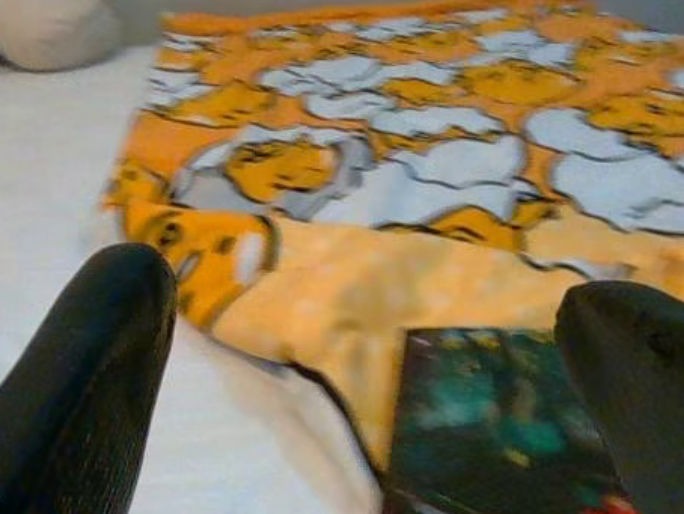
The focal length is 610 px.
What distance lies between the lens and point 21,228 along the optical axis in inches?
18.82

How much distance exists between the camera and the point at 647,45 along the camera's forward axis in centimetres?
80.6

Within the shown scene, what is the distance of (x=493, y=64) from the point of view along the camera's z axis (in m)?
0.790

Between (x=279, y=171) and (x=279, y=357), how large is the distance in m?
0.250

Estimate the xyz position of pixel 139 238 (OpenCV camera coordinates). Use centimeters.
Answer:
(-13.1, -1.1, 38.7)

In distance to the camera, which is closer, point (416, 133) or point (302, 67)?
point (416, 133)

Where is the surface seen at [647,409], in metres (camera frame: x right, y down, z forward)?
(0.040, 0.020, 0.082)

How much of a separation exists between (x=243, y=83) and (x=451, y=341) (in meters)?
0.569

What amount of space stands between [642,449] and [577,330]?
0.070ft

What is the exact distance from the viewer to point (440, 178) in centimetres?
50.1

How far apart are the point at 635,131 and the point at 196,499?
0.496 m

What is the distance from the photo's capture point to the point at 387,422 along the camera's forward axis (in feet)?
0.841

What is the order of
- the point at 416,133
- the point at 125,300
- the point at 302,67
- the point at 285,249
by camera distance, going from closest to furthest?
1. the point at 125,300
2. the point at 285,249
3. the point at 416,133
4. the point at 302,67

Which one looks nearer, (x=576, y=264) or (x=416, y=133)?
(x=576, y=264)

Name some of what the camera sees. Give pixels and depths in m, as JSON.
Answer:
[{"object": "book", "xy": [500, 496], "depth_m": 0.220}]

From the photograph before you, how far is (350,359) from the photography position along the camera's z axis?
0.919 ft

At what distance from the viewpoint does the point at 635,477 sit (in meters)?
0.086

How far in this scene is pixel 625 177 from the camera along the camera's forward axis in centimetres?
48.6
